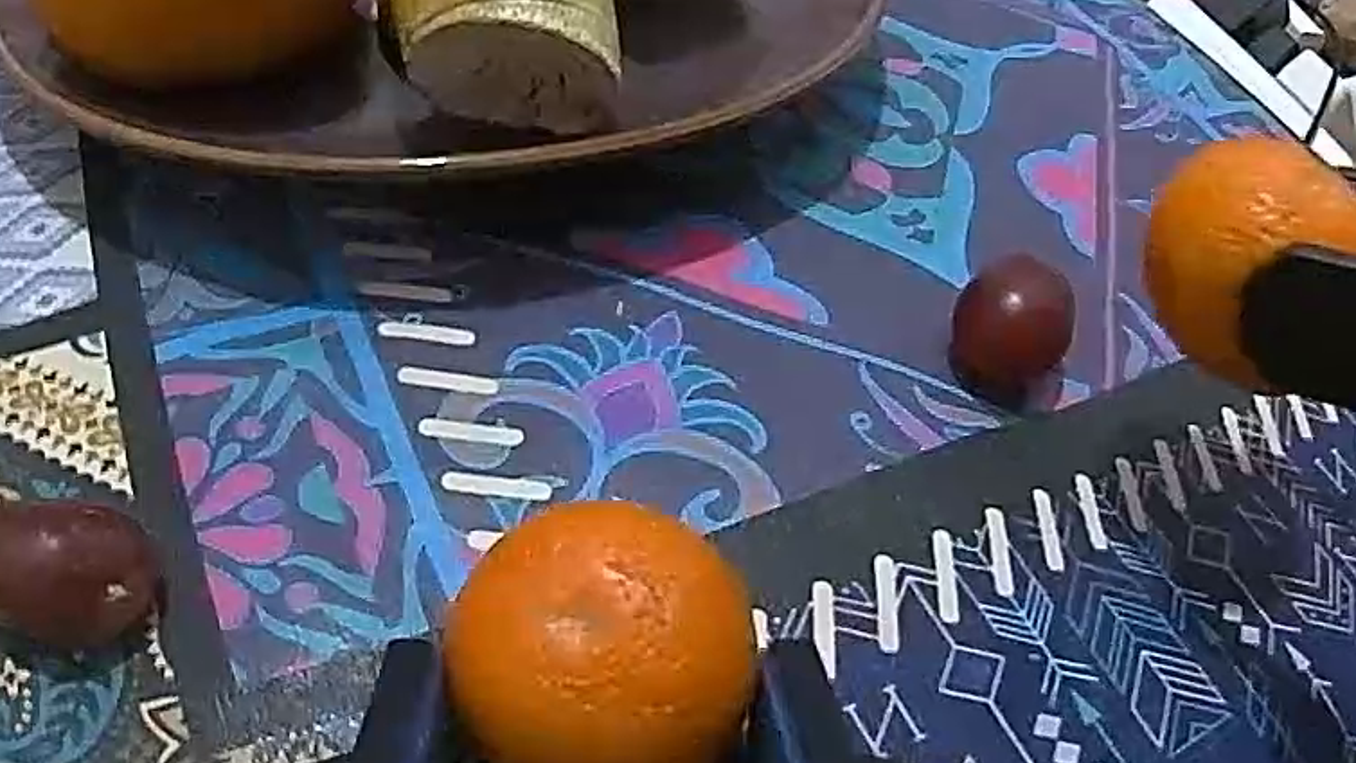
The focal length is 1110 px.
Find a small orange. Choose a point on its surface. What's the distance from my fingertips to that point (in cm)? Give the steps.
Where the fingertips would meet: pixel (605, 683), depth ≈ 13.1 cm
Small orange: pixel (599, 648), depth ≈ 10.7 cm
Ahead = object depth - fingertip depth = 10.7 - 13.1 = -2.4 cm
Right of the fingertips ≈ -0.1 cm
Down from the fingertips ≈ -1.0 cm
Distance = √(ahead² + right² + down²) = √((-2.4)² + (-0.1)² + (-1.0)²) = 2.6 cm
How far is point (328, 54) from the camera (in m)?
0.204
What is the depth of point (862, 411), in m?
0.165
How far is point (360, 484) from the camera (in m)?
0.149
